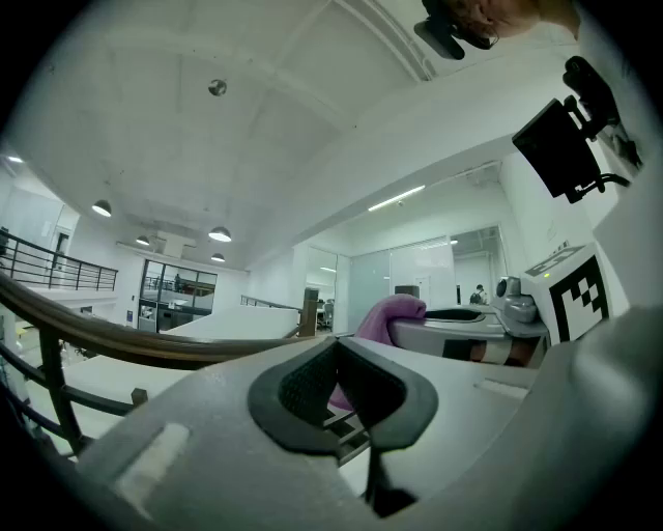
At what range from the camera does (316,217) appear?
81.97 inches

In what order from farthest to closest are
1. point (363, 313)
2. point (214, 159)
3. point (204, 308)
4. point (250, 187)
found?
point (204, 308) > point (363, 313) > point (250, 187) > point (214, 159)

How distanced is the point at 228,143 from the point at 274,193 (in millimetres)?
1357

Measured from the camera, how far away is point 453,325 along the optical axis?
0.354ft

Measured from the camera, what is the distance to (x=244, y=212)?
3.516 metres

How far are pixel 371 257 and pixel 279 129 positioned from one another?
10.565 feet

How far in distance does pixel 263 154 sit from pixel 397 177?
2359 millimetres

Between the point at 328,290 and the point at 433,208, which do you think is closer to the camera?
the point at 433,208

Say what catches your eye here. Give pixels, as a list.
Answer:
- dark handrail (113, 339)

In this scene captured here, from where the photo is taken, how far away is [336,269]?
13.656 ft

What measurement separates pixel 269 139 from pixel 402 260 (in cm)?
334.9

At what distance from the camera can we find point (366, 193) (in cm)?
146.6

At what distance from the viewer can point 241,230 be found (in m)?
4.135

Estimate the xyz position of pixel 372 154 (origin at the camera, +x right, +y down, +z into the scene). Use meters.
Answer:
(0.442, -1.206, 1.512)

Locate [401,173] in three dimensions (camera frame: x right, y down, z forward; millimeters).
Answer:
(594, -766, 1185)

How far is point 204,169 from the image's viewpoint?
7.410ft

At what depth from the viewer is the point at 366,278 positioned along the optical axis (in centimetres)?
378.3

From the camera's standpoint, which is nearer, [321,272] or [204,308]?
[321,272]
